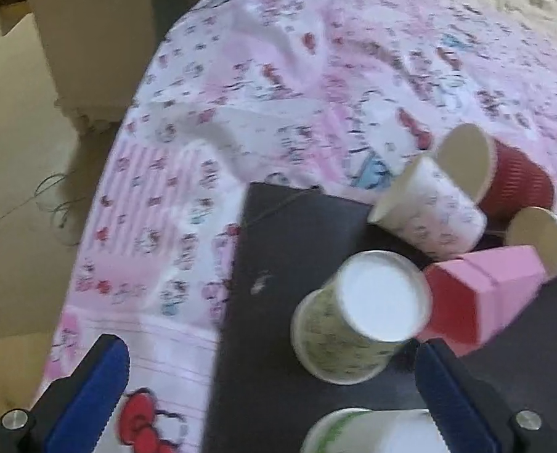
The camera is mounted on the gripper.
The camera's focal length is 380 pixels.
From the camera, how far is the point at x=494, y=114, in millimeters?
442 millimeters
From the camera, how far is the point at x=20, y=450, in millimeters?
56 millimeters
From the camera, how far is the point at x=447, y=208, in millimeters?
255 millimeters
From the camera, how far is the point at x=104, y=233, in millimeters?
277 millimeters
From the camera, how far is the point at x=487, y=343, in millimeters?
266 millimeters
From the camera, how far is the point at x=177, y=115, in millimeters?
322 millimeters
